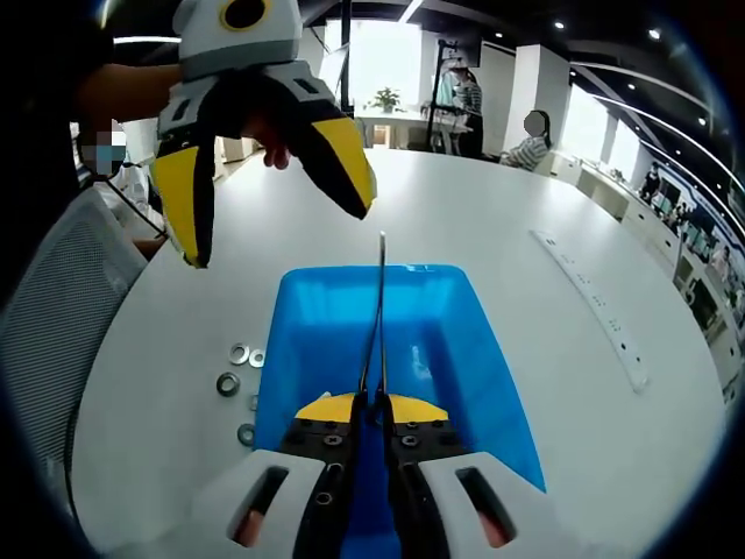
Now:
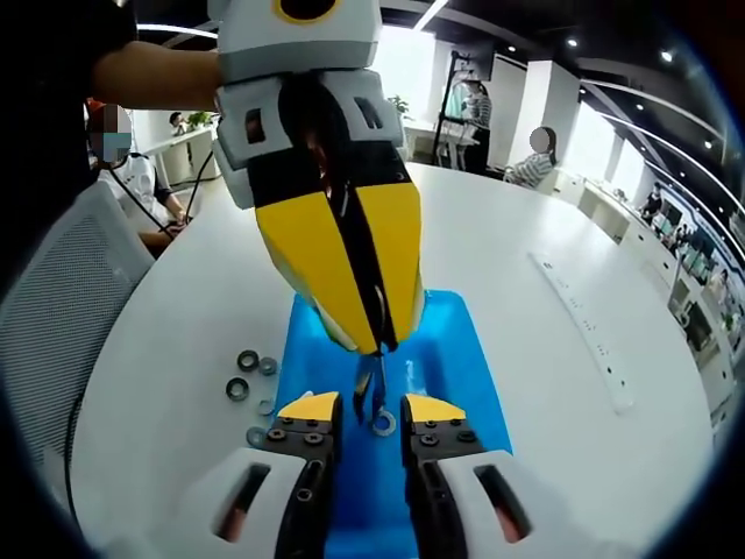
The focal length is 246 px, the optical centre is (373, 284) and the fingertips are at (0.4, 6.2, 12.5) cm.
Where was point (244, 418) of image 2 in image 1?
[235, 414]
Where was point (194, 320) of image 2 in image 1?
[186, 317]
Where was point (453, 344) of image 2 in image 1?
[458, 322]
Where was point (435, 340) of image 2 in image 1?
[439, 320]
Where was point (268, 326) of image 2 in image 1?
[258, 317]
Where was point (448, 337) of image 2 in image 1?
[452, 315]
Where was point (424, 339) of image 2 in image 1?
[426, 320]
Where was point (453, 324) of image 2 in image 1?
[456, 301]
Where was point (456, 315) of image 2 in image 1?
[459, 291]
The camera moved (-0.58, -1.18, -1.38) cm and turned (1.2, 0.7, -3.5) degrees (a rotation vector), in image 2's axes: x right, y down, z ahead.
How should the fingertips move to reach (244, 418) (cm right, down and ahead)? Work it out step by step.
Match in image 1: (235, 414)
Lens distortion: too large to triangulate
Estimated depth ≈ 13.9 cm
Right of the camera ≈ -9.2 cm
Down from the camera ≈ 9.5 cm
From the fingertips = (right, down, depth) − fingertips = (-9.2, 9.5, 13.9) − (0.4, 6.2, 12.5) = (-9.6, 3.3, 1.4) cm
Would closing now pinch that exact spot? no
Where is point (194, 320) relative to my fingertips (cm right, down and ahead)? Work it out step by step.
Match in image 1: (186, 317)
Lens distortion: too large to triangulate
Estimated depth ≈ 19.2 cm
Right of the camera ≈ -17.4 cm
Down from the camera ≈ 3.5 cm
From the fingertips = (right, down, depth) − fingertips = (-17.4, 3.5, 19.2) − (0.4, 6.2, 12.5) = (-17.8, -2.7, 6.7) cm
Would closing now pinch that exact spot? no
